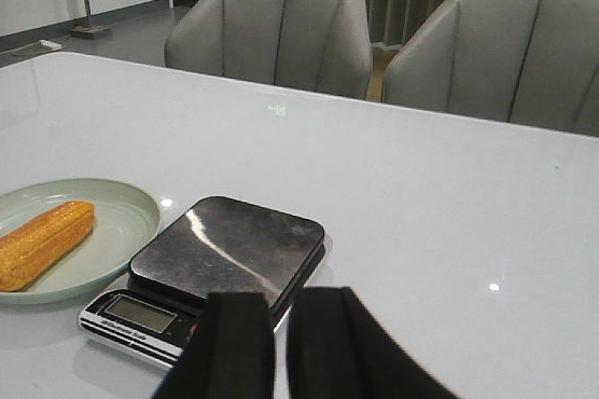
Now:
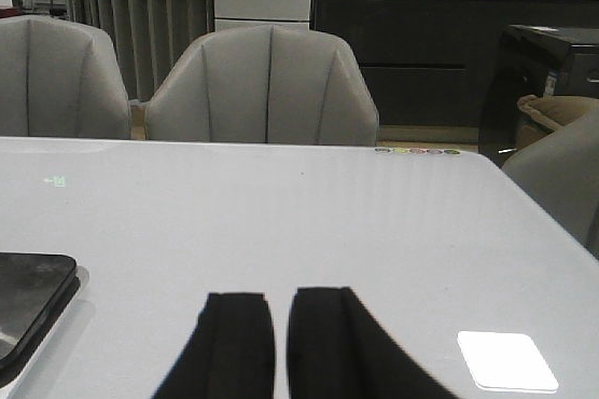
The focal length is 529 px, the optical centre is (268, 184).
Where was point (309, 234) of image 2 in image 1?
[558, 245]
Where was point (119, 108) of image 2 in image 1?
[361, 63]
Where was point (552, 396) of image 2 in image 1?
out of view
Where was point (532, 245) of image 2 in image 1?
out of view
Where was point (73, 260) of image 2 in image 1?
[322, 228]
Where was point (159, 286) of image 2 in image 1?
[393, 267]
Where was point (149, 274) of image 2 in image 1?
[383, 252]
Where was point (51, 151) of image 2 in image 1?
[298, 104]
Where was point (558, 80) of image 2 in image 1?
out of view
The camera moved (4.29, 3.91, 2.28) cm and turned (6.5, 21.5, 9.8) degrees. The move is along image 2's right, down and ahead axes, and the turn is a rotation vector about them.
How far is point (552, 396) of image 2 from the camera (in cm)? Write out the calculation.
In image 1: out of view, so can't triangulate
Estimated depth ≈ 36.5 cm
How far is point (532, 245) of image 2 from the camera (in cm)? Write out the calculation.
In image 1: out of view, so can't triangulate
Estimated depth ≈ 57.1 cm
